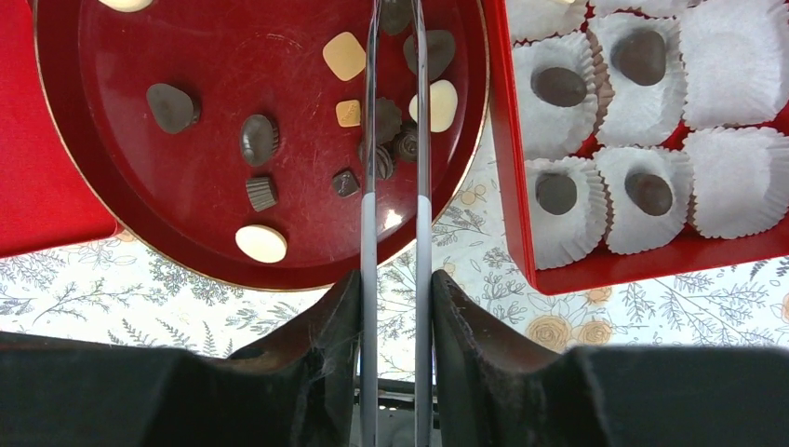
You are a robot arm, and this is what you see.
Given the red box at <694, 253>, is the red plate at <234, 50> left or right of it in the image? -> Left
In camera-relative terms, what left/right, up/down and forward/back movement carries the dark chocolate at <557, 83> to the position of the red plate at <234, 50>? [cm] -> 22.5 centimeters to the left, 2.8 centimeters up and 1.2 centimeters forward
The red plate at <234, 50> stays where it is. Does the red box at <694, 253> need to move up or down in the image to get there? -> Up
